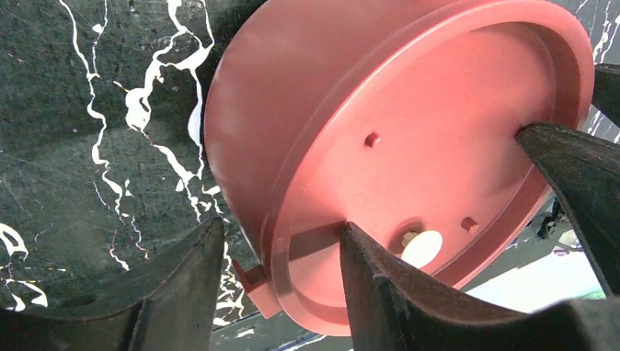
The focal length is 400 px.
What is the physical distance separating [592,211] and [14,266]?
0.261m

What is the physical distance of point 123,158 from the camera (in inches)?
7.35

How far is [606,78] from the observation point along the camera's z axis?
0.556 ft

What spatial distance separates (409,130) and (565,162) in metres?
0.066

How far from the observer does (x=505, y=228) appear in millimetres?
199

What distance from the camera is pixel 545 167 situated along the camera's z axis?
16.4cm

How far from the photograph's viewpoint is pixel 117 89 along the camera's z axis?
16.9cm

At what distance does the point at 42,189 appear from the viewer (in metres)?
0.175

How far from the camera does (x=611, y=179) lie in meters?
0.144

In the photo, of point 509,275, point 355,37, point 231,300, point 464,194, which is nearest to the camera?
point 355,37

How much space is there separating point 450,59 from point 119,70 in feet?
0.430

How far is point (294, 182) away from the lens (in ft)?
0.358

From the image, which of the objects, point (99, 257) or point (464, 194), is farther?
point (99, 257)

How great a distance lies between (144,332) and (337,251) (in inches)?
3.83

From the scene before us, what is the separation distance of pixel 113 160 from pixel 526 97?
0.591ft

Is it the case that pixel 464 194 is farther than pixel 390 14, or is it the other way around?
pixel 464 194

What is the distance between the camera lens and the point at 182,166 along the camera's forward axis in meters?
0.205

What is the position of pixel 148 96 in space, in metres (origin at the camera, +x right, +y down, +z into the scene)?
(-0.074, -0.036, 0.177)

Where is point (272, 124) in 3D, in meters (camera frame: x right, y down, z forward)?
(-0.012, -0.016, 0.122)

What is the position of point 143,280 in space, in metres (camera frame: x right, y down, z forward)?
(-0.036, 0.023, 0.083)

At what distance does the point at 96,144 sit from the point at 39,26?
0.178ft

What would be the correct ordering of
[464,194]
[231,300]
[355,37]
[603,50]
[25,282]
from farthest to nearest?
[603,50] → [231,300] → [25,282] → [464,194] → [355,37]

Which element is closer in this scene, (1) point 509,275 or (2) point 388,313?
(2) point 388,313
